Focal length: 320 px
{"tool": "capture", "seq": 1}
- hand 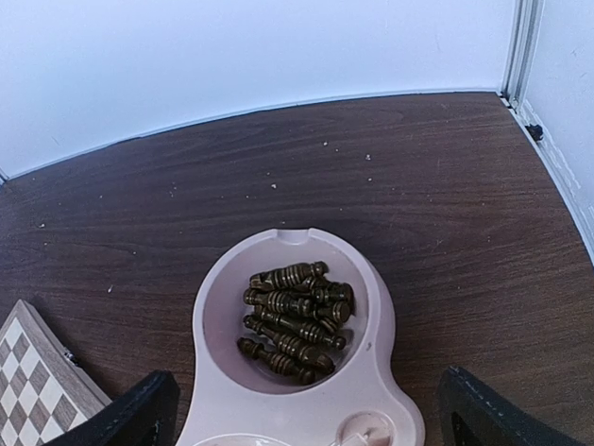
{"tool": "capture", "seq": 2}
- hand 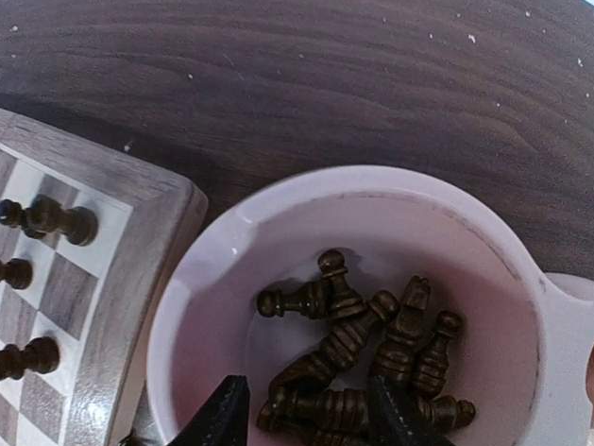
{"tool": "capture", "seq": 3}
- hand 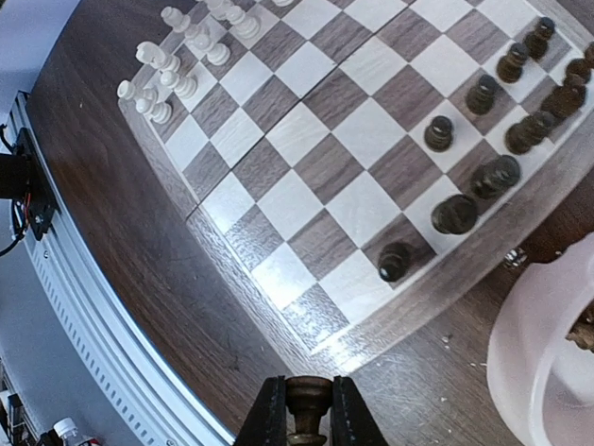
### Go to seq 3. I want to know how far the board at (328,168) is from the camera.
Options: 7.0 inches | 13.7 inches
7.0 inches

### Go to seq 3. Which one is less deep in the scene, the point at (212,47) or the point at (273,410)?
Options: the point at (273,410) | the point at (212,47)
the point at (273,410)

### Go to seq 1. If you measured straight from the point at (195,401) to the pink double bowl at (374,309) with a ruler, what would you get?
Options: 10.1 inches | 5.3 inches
5.3 inches

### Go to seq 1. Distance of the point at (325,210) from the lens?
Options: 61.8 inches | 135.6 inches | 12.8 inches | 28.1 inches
12.8 inches

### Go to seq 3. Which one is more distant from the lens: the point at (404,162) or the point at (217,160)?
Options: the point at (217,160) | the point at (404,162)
the point at (217,160)

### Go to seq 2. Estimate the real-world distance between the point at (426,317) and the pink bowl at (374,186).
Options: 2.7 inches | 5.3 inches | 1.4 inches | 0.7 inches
2.7 inches

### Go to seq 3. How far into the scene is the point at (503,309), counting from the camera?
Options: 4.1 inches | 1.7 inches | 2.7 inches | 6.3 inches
6.3 inches

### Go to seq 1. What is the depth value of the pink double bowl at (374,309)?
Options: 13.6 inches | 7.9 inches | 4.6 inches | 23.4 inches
7.9 inches

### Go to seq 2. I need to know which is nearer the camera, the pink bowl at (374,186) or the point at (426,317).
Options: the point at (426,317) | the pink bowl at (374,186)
the pink bowl at (374,186)

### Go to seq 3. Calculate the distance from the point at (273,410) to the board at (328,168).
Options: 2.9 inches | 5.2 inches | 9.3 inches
5.2 inches

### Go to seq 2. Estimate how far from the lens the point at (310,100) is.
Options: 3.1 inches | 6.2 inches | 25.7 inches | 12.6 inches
6.2 inches

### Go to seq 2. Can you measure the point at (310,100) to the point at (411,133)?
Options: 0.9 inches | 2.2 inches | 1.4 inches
2.2 inches

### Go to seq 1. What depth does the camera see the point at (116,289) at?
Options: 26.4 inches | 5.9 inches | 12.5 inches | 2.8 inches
12.5 inches

